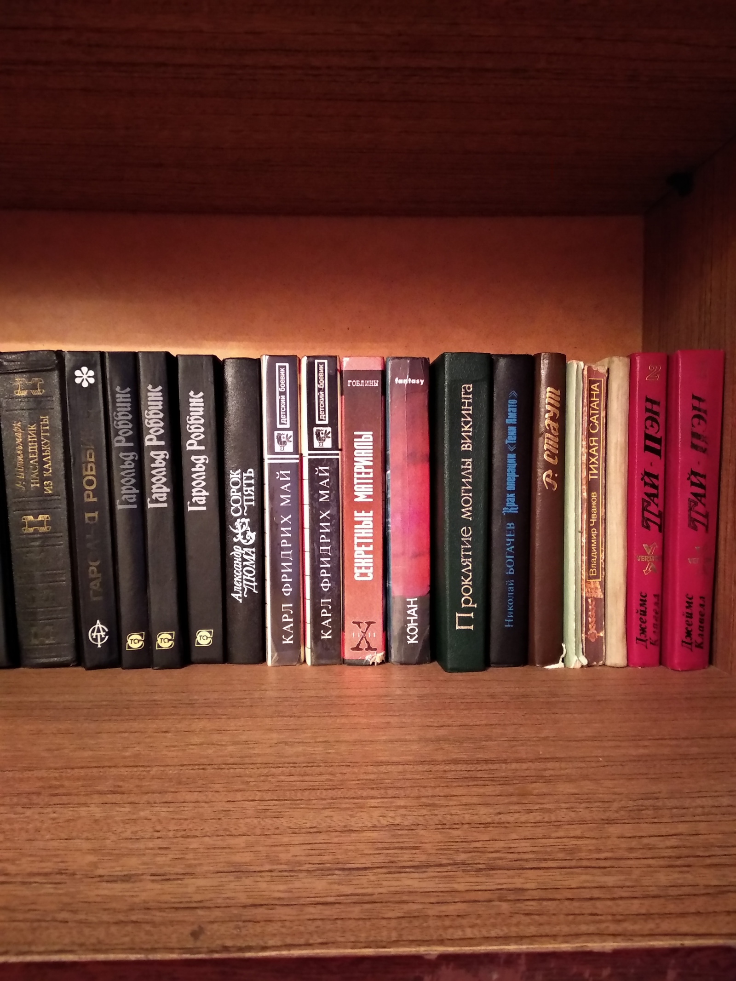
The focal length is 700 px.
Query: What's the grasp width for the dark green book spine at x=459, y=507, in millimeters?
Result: 34
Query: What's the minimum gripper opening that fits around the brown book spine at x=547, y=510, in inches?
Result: 0.8
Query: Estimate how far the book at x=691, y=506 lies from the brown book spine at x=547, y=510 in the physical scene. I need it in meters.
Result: 0.093
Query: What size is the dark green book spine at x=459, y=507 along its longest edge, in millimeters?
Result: 203
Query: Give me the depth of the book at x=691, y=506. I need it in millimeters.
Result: 455
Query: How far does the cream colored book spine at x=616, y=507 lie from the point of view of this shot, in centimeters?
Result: 46.4
